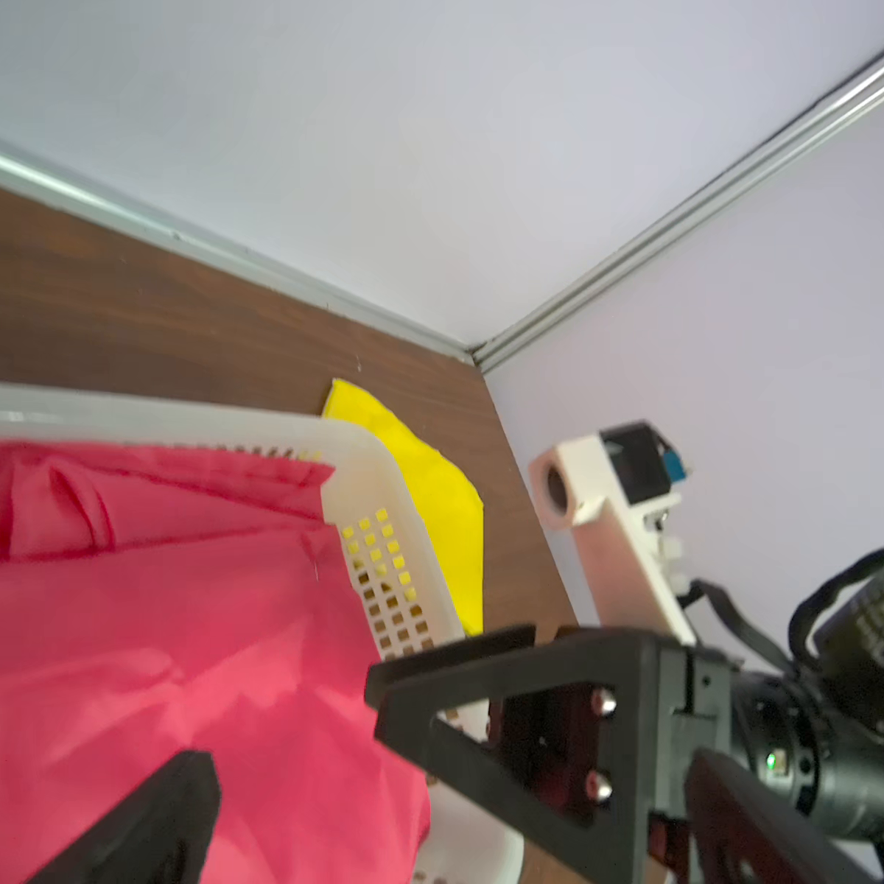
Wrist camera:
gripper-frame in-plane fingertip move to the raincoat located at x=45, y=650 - 12.8 centimetres to the left, 3.2 centimetres down
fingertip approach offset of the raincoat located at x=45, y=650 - 5.5 centimetres
